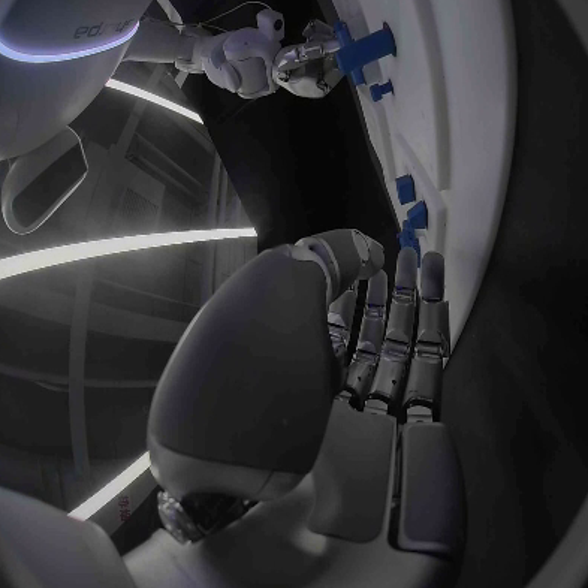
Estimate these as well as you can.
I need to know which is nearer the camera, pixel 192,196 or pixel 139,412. Pixel 139,412.
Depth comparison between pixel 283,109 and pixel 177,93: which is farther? Pixel 177,93.
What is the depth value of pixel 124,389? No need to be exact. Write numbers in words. One hundred thirty-six centimetres.
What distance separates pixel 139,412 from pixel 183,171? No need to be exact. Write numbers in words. Two hundred twenty-one centimetres.
